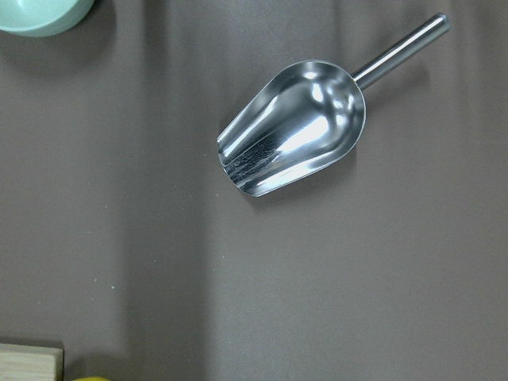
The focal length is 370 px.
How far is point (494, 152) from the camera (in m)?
0.363
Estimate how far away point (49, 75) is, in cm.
38.0
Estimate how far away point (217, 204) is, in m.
0.372
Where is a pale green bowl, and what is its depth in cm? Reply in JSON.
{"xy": [24, 17], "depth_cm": 36.7}
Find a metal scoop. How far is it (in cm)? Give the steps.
Pixel: (304, 121)
Edges: (302, 61), (363, 123)
Size in the image = √((363 - 302)² + (123 - 61)²) = 87 px
Real size ≈ 7.9 cm
Distance = focal length × real size / size in the image = 370 × 7.9 / 87 = 33.6 cm
